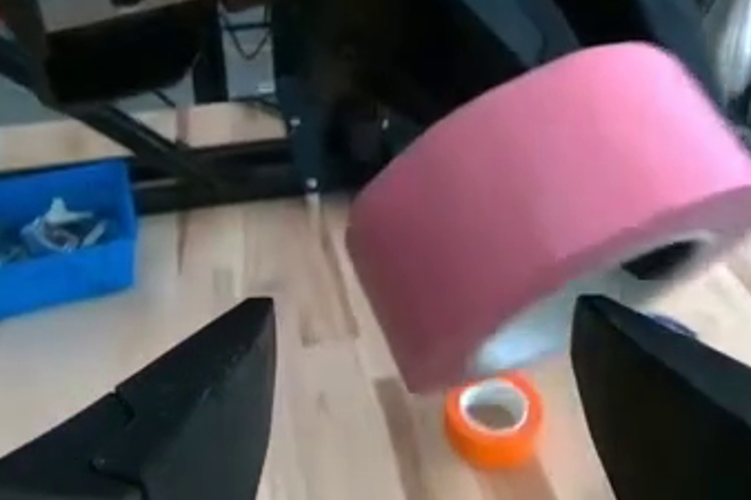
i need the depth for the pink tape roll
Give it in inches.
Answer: about 3.5 in
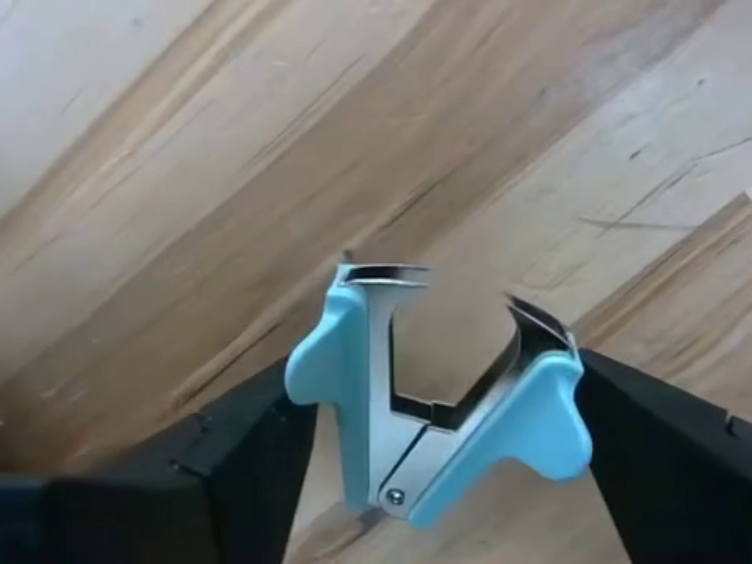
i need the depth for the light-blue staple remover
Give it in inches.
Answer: about 3.5 in
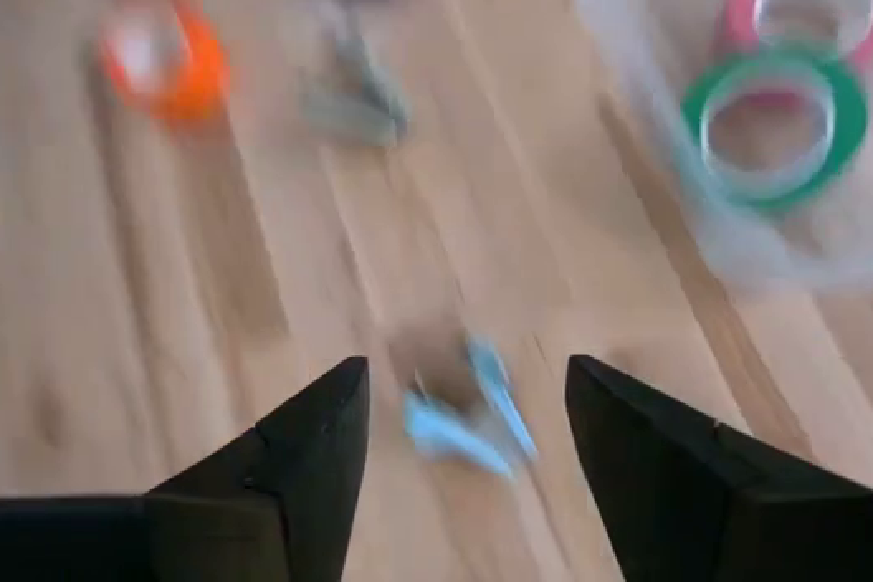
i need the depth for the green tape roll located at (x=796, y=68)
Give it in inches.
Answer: about 7.4 in
